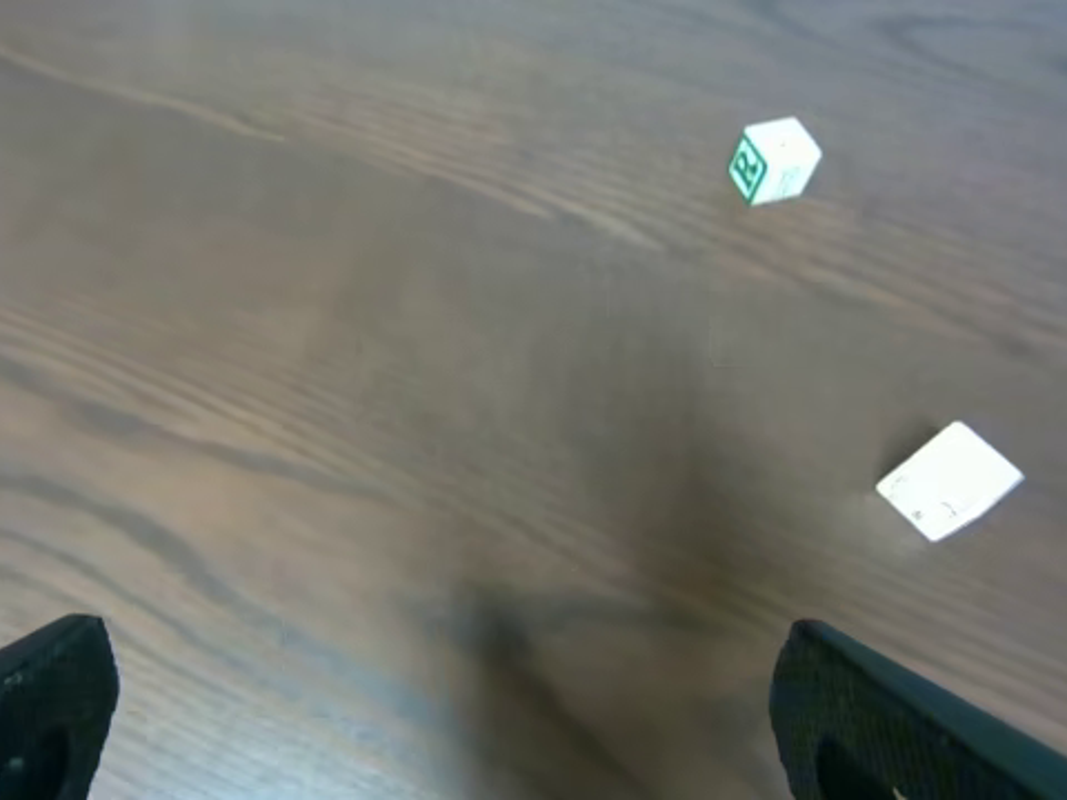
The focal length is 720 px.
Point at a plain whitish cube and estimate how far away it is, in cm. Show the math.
Location: (779, 154)
Edge pixels: (767, 124), (783, 198)
Size in the image = √((783 − 767)² + (198 − 124)²) = 76 px
Real size ≈ 4.0 cm
Distance from the camera = focal length × real size ÷ size in the image = 720 × 4.0 ÷ 76 = 37.9 cm
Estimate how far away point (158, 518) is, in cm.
30.7
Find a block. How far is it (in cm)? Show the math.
Location: (956, 476)
Edge pixels: (908, 517), (992, 448)
Size in the image = √((992 − 908)² + (517 − 448)²) = 109 px
Real size ≈ 4.1 cm
Distance from the camera = focal length × real size ÷ size in the image = 720 × 4.1 ÷ 109 = 27.1 cm
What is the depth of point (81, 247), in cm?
38.6
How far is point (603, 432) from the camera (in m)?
0.33
